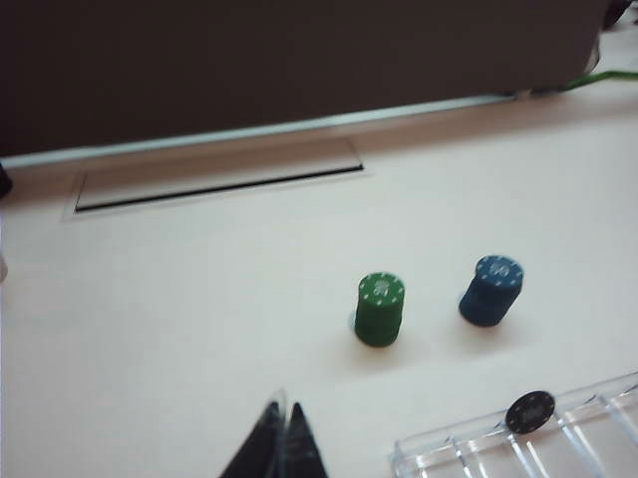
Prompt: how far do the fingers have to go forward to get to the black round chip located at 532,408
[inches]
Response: 6.2 in

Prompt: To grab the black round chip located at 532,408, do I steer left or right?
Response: right

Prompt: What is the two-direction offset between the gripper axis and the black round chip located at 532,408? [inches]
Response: 5.9 in right, 7.0 in down

